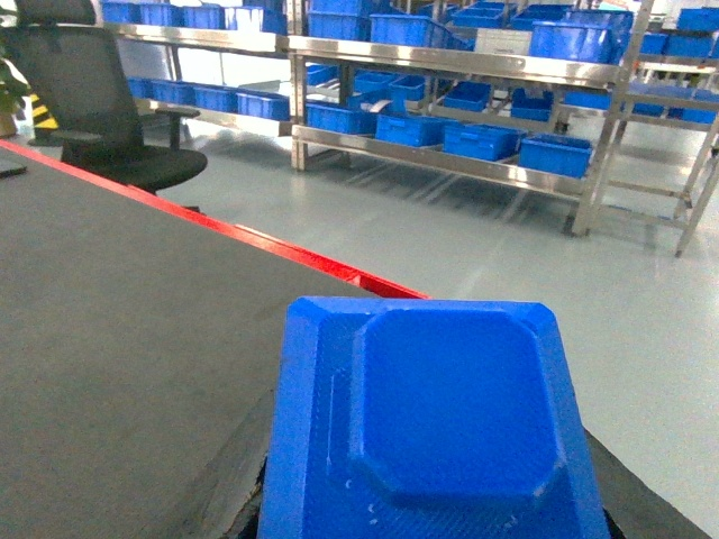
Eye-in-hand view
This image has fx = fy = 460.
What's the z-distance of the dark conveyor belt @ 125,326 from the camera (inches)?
17.8 in
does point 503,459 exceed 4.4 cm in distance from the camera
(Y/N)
Y
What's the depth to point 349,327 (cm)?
6.9 cm
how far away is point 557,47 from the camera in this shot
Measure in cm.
217.0 cm
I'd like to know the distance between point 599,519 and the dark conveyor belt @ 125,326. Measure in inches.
18.8 in
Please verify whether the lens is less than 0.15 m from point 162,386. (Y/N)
N
